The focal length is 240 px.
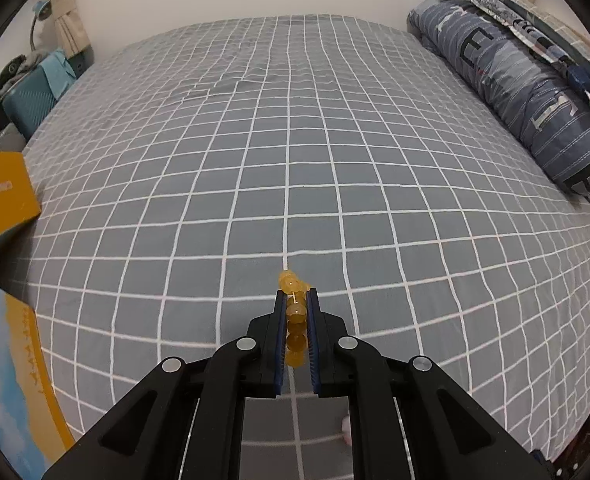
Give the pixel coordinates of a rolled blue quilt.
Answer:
(531,102)

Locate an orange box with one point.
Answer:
[8, 191]

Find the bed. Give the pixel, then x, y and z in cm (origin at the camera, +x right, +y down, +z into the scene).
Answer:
(375, 180), at (8.7, -6.5, 24.4)

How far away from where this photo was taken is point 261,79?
396 mm

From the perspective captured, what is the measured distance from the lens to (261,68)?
0.43 m

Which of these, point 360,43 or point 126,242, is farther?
point 360,43

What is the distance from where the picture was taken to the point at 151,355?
0.476ft

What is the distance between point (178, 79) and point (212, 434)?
24.40 inches

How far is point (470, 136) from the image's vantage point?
1.081 feet

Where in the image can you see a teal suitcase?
(32, 102)

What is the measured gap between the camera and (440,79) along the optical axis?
0.49 m

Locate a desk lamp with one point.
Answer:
[41,16]

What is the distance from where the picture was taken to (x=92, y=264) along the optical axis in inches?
7.07

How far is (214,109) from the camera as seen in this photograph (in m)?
0.33

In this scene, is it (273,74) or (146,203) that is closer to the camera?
(146,203)

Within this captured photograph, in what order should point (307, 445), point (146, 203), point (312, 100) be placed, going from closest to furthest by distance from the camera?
1. point (307, 445)
2. point (146, 203)
3. point (312, 100)

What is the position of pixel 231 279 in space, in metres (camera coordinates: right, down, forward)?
(-0.050, 0.031, 0.182)

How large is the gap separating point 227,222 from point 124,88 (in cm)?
61.1

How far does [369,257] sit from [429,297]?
0.06 m

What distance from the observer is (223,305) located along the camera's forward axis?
17.0 cm

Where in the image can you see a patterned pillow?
(531,20)

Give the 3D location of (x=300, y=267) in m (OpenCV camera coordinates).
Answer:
(0.005, 0.022, 0.189)

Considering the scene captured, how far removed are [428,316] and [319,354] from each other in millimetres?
141
